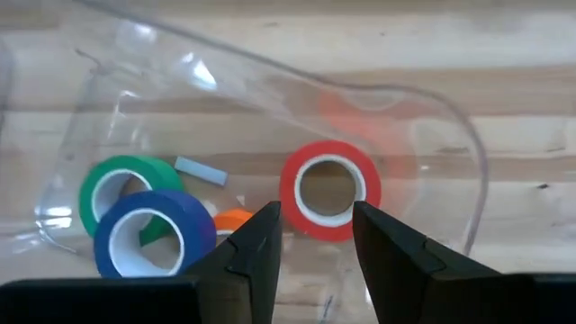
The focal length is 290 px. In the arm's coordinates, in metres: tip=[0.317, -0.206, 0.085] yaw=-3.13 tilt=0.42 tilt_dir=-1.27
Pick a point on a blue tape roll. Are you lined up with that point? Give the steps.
Blue tape roll: at (122, 262)
Where the gripper would land: (326, 194)
Gap right in the picture ≈ -0.113 m
Gap up in the picture ≈ -0.037 m
Picture right, in the arm's axes = (cos(yaw), sin(yaw)) = (cos(-3.13), sin(-3.13)) = (-1.000, -0.012)
Picture up, in the arm's axes = (-sin(yaw), cos(yaw)) = (0.012, -1.000)
Move = gap right · picture right + gap up · picture up = -0.113 · (-1.000, -0.012) + (-0.037) · (0.012, -1.000) = (0.113, 0.038) m
New position = tip + move = (0.317, -0.206) + (0.113, 0.038) = (0.430, -0.168) m
Distance to move = √(0.113² + 0.038²) = 0.119 m
Lined up (within 0.02 m)? 0.119 ≥ 0.02, so no
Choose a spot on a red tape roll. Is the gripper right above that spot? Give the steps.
Red tape roll: at (325, 228)
Where the gripper would land: (326, 194)
Gap right in the picture ≈ 0.000 m
Gap up in the picture ≈ -0.019 m
Picture right, in the arm's axes = (cos(yaw), sin(yaw)) = (cos(-3.13), sin(-3.13)) = (-1.000, -0.012)
Picture up, in the arm's axes = (-sin(yaw), cos(yaw)) = (0.012, -1.000)
Move = gap right · picture right + gap up · picture up = 0.000 · (-1.000, -0.012) + (-0.019) · (0.012, -1.000) = (0.000, 0.019) m
New position = tip + move = (0.317, -0.206) + (0.000, 0.019) = (0.317, -0.187) m
Distance to move = √(0.000² + 0.019²) = 0.019 m
Lined up (within 0.02 m)? 0.019 < 0.02, so yes
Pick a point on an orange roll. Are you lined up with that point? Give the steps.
Orange roll: at (230, 219)
Where the gripper would land: (326, 194)
Gap right in the picture ≈ -0.063 m
Gap up in the picture ≈ -0.016 m
Picture right, in the arm's axes = (cos(yaw), sin(yaw)) = (cos(-3.13), sin(-3.13)) = (-1.000, -0.012)
Picture up, in the arm's axes = (-sin(yaw), cos(yaw)) = (0.012, -1.000)
Move = gap right · picture right + gap up · picture up = -0.063 · (-1.000, -0.012) + (-0.016) · (0.012, -1.000) = (0.063, 0.017) m
New position = tip + move = (0.317, -0.206) + (0.063, 0.017) = (0.380, -0.189) m
Distance to move = √(0.063² + 0.017²) = 0.065 m
Lined up (within 0.02 m)? 0.065 ≥ 0.02, so no
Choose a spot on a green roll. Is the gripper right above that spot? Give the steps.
Green roll: at (106, 179)
Where the gripper would land: (326, 194)
Gap right in the picture ≈ -0.140 m
Gap up in the picture ≈ 0.010 m
Picture right, in the arm's axes = (cos(yaw), sin(yaw)) = (cos(-3.13), sin(-3.13)) = (-1.000, -0.012)
Picture up, in the arm's axes = (-sin(yaw), cos(yaw)) = (0.012, -1.000)
Move = gap right · picture right + gap up · picture up = -0.140 · (-1.000, -0.012) + 0.010 · (0.012, -1.000) = (0.140, -0.008) m
New position = tip + move = (0.317, -0.206) + (0.140, -0.008) = (0.457, -0.214) m
Distance to move = √(0.140² + (-0.008)²) = 0.140 m
Lined up (within 0.02 m)? 0.140 ≥ 0.02, so no
